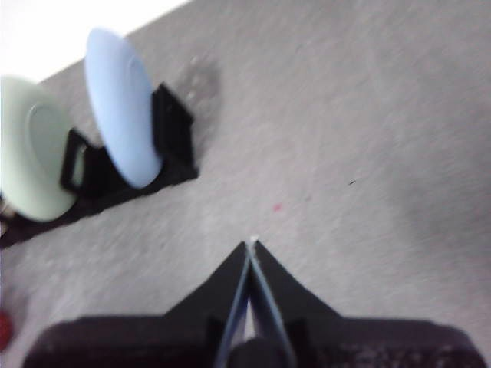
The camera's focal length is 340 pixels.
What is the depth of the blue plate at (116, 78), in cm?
36.7
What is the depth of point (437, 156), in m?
0.353
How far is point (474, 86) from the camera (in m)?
0.370
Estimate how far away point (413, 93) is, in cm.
39.6
